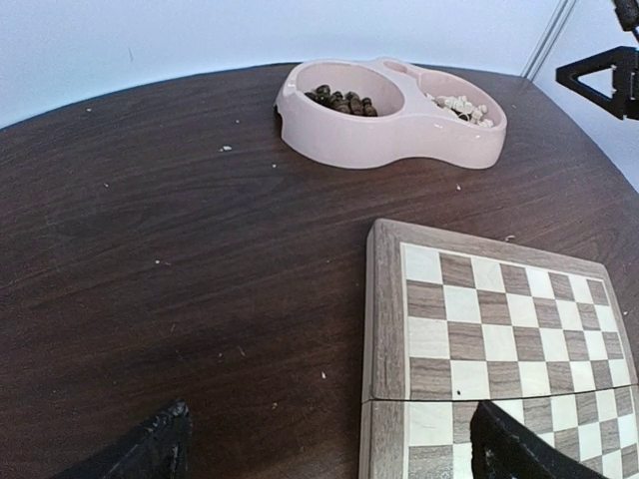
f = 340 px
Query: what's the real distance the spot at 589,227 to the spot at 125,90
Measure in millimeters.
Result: Somewhere around 662 mm.
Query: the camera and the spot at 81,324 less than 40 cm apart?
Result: Yes.
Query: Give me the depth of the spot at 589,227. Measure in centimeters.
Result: It's roughly 37.4 cm from the lens.
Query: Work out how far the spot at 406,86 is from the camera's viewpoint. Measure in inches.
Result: Estimated at 14.2 in.
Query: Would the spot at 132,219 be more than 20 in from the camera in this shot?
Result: No.
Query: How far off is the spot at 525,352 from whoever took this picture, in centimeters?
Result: I'd estimate 22.3 cm.
